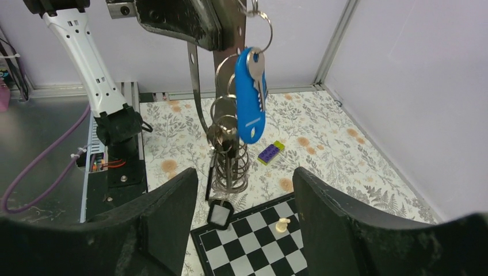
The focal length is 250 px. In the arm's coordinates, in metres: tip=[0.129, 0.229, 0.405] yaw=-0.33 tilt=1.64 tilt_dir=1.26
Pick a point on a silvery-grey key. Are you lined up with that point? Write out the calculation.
Silvery-grey key: at (255, 57)
Where the gripper would land, going straight down: (244, 171)
Offset right in the picture ≈ -0.006 m, ignoring height (the point only appears right of the landing spot because of the viewpoint)
Offset up in the picture ≈ 0.016 m
Picture right, in the arm's axes = (cos(yaw), sin(yaw)) = (cos(-0.33), sin(-0.33)) = (0.946, -0.324)
Picture up, in the arm's axes = (-sin(yaw), cos(yaw)) = (0.324, 0.946)
Move = offset right * picture right + offset up * picture up = -0.006 * (0.946, -0.324) + 0.016 * (0.324, 0.946) = (0.000, 0.017) m
Target = tip + move = (0.129, 0.229) + (0.000, 0.017) = (0.129, 0.246) m
Distance to move = sqrt(0.000^2 + 0.017^2) = 0.017 m
Lined up (within 0.02 m)? 0.017 < 0.02, so yes
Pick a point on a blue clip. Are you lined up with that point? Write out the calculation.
Blue clip: at (251, 117)
Where the gripper would land, going straight down: (244, 171)
Offset right in the picture ≈ -0.003 m
Offset up in the picture ≈ 0.004 m
Picture right, in the arm's axes = (cos(yaw), sin(yaw)) = (cos(-0.33), sin(-0.33)) = (0.946, -0.324)
Picture up, in the arm's axes = (-sin(yaw), cos(yaw)) = (0.324, 0.946)
Move = offset right * picture right + offset up * picture up = -0.003 * (0.946, -0.324) + 0.004 * (0.324, 0.946) = (-0.002, 0.005) m
Target = tip + move = (0.129, 0.229) + (-0.002, 0.005) = (0.127, 0.234) m
Distance to move = sqrt((-0.002)^2 + 0.005^2) = 0.005 m
Lined up (within 0.02 m)? 0.005 < 0.02, so yes
